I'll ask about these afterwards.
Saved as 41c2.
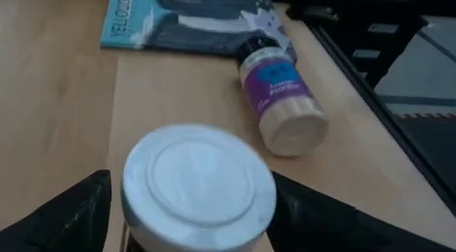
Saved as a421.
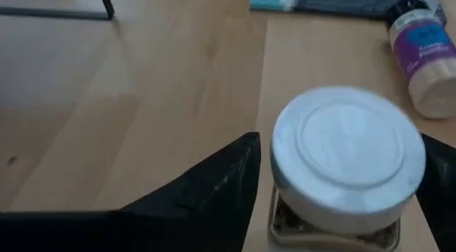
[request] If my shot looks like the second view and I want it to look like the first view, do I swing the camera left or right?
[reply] right
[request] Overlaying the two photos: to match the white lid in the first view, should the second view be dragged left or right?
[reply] left
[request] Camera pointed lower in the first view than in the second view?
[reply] no
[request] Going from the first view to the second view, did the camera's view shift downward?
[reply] yes
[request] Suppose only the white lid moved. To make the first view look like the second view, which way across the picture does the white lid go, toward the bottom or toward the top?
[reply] toward the top
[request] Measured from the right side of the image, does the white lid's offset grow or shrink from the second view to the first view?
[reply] grow
